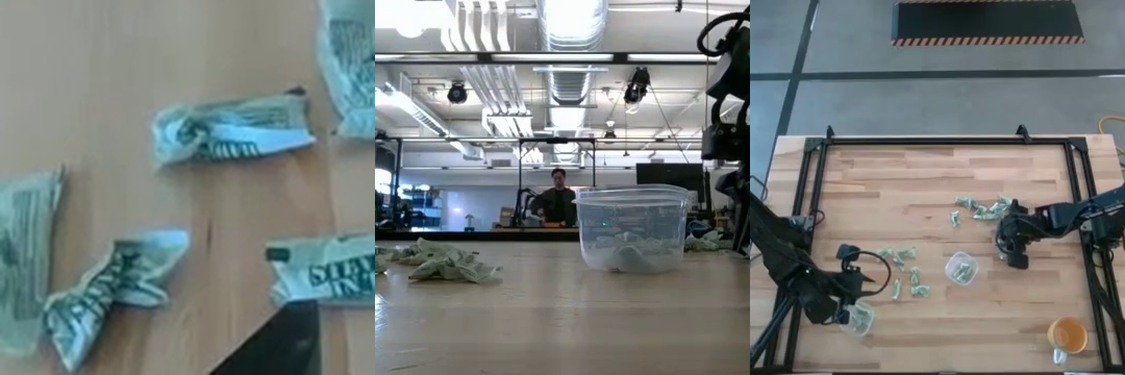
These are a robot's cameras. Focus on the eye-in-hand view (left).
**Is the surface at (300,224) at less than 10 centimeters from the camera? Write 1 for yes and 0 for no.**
0

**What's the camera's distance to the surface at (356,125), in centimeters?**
Approximately 24.9 centimeters.

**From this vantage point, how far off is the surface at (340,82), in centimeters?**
Close to 25.6 centimeters.

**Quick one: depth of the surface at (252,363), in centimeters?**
Looks like 8.6 centimeters.

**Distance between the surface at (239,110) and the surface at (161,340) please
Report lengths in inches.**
Roughly 3.0 inches in a straight line.

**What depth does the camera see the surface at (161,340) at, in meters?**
0.254 meters or so.

